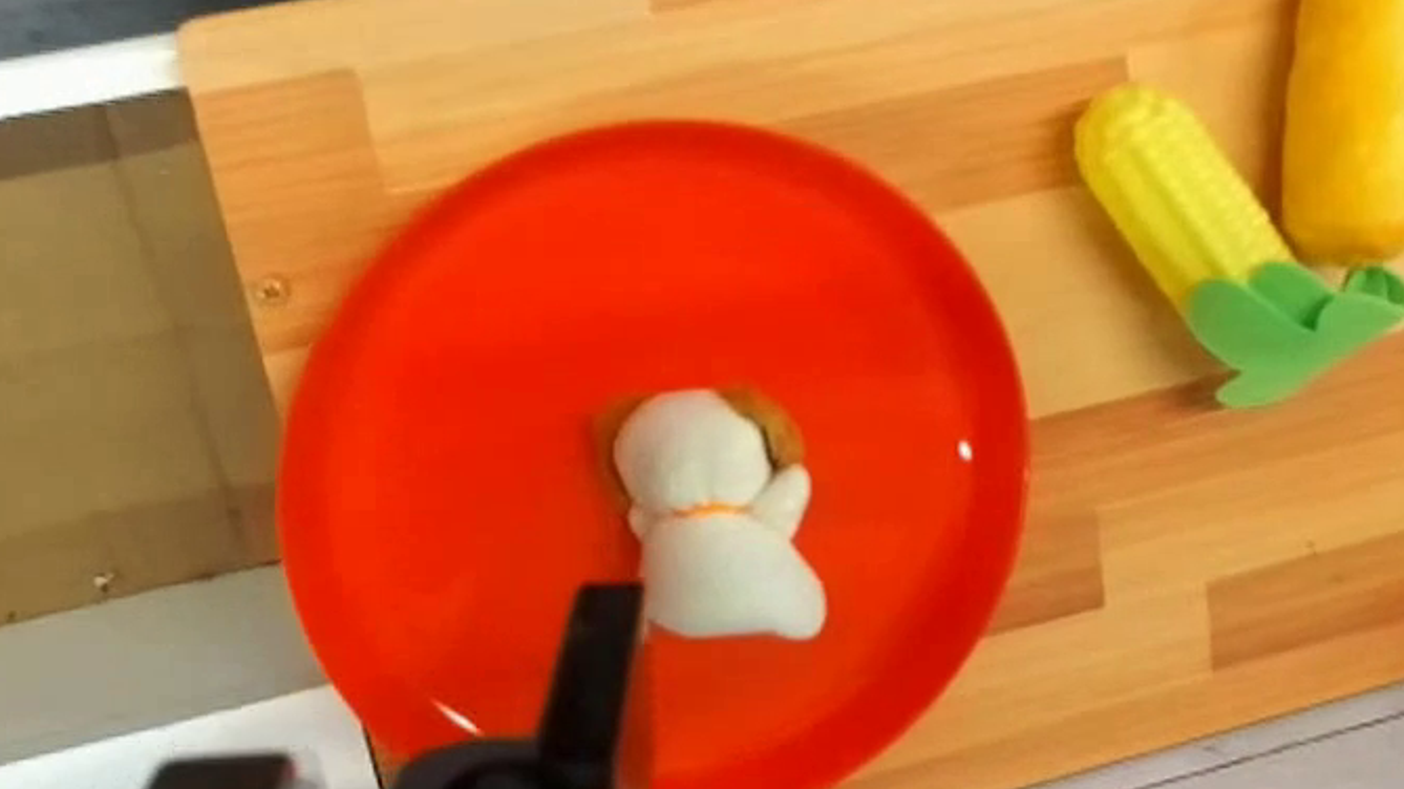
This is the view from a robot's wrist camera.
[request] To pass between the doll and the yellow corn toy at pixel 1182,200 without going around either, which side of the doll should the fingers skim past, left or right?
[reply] right
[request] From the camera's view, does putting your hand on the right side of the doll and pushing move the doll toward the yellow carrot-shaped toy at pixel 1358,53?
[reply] no
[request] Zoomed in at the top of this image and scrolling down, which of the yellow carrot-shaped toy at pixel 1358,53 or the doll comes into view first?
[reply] the yellow carrot-shaped toy
